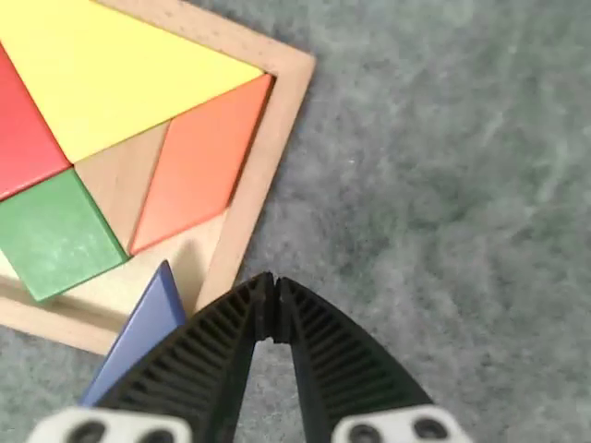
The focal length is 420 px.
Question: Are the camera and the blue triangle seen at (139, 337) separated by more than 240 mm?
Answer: no

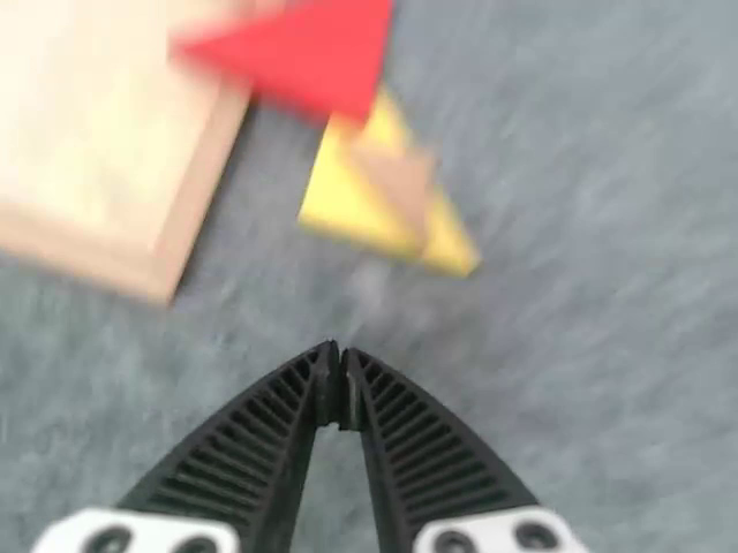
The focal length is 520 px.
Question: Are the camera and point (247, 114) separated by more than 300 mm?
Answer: no

